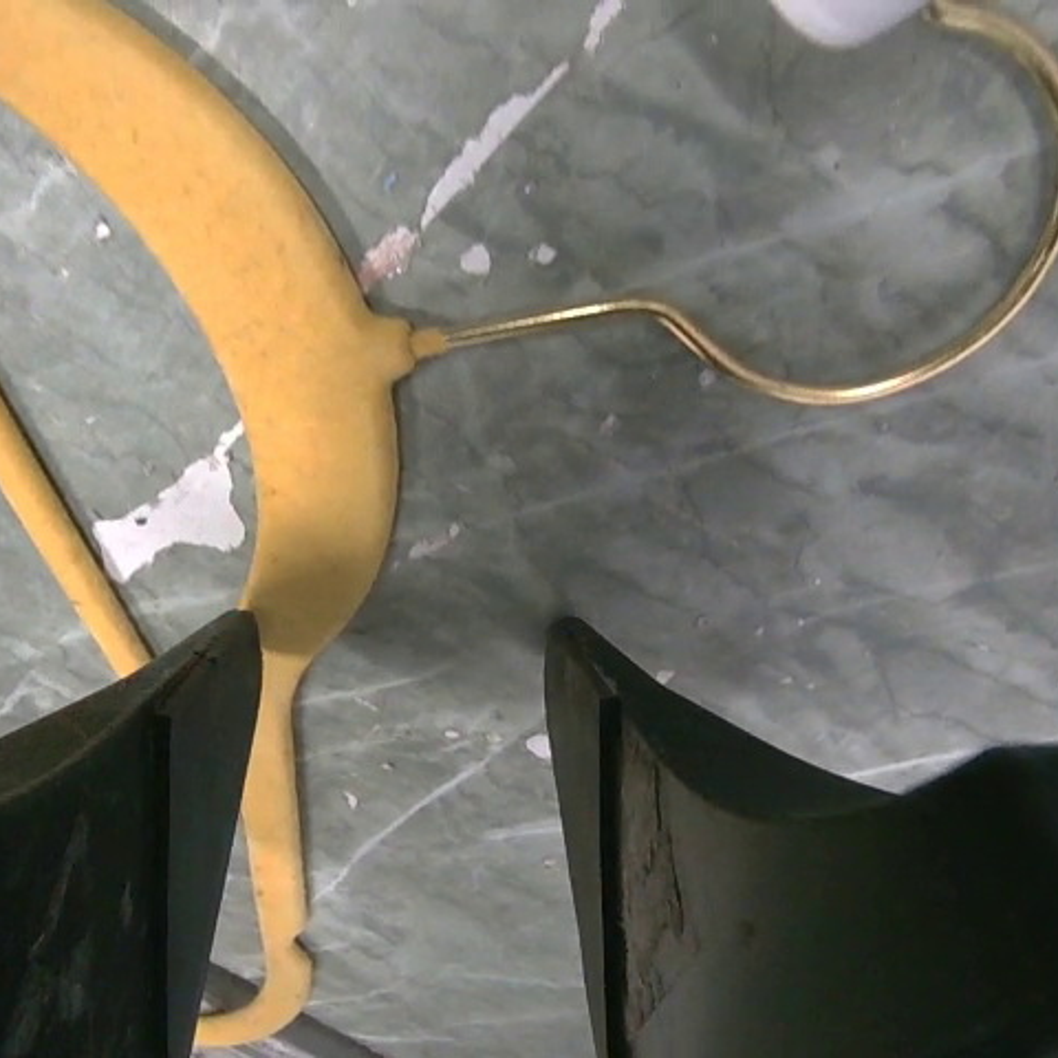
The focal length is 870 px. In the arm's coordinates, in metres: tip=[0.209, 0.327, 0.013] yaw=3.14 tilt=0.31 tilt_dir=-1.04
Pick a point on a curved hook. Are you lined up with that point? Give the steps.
Curved hook: pixel (1023, 42)
Spot straight below the gripper: (421, 607)
Offset right in the picture: about 0.067 m
Offset up in the picture: about 0.090 m
Picture right, in the arm's axes = (cos(yaw), sin(yaw)) = (cos(3.14), sin(3.14)) = (-1.000, 0.002)
Picture up, in the arm's axes = (-sin(yaw), cos(yaw)) = (-0.002, -1.000)
Move = offset right * picture right + offset up * picture up = 0.067 * (-1.000, 0.002) + 0.090 * (-0.002, -1.000) = (-0.067, -0.090) m
Goal = tip + move = (0.209, 0.327) + (-0.067, -0.090) = (0.142, 0.237) m
Distance to move = sqrt((-0.067)^2 + (-0.090)^2) = 0.112 m
Lined up (within 0.02 m)? 0.112 >= 0.02, so no
